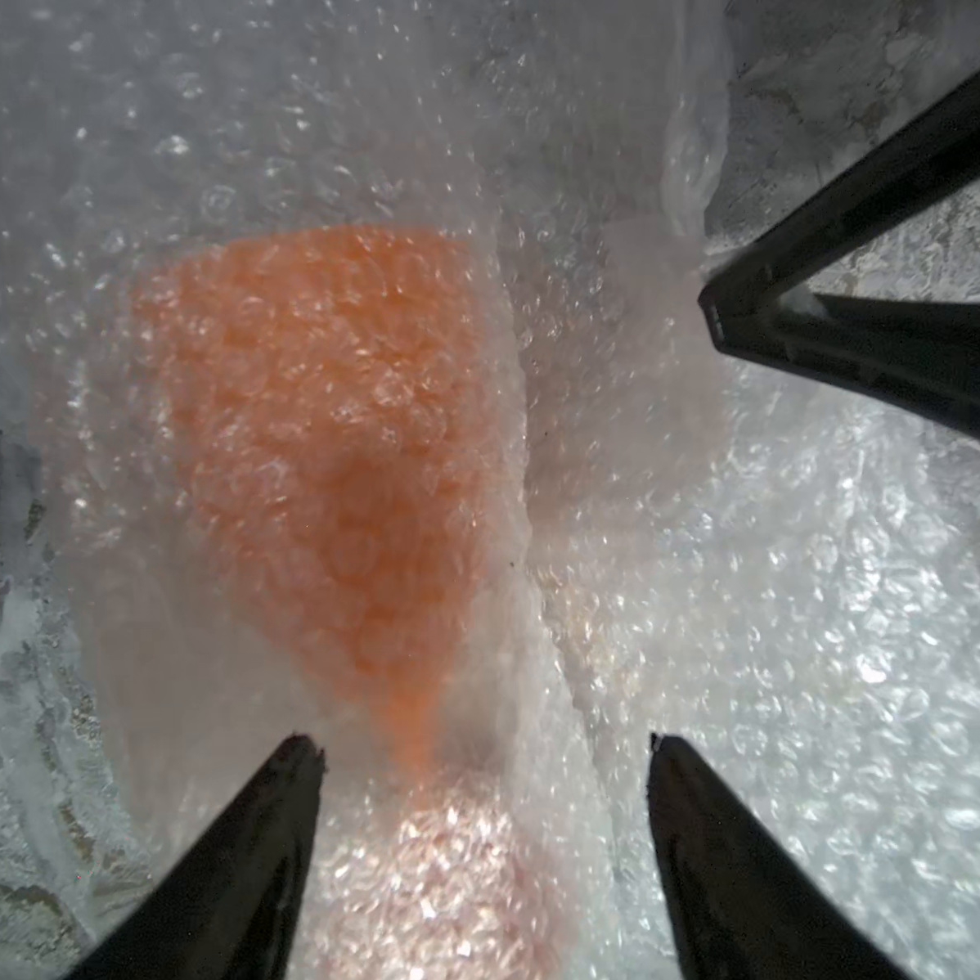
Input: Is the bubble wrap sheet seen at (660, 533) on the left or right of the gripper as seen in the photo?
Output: right
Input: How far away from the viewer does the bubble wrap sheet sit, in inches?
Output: 7.5 inches
